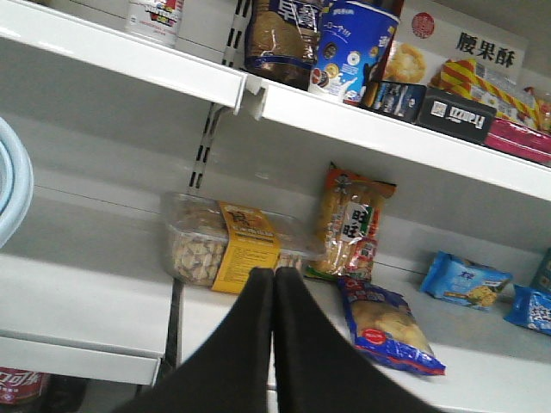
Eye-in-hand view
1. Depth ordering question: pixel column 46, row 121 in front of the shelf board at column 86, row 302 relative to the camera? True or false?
false
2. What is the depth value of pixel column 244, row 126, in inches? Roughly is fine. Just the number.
28
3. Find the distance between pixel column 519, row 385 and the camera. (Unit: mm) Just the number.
599
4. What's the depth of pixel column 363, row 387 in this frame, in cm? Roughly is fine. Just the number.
6
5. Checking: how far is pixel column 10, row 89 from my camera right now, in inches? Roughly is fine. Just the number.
26
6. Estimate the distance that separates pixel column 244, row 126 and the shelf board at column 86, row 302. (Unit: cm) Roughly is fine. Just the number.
37
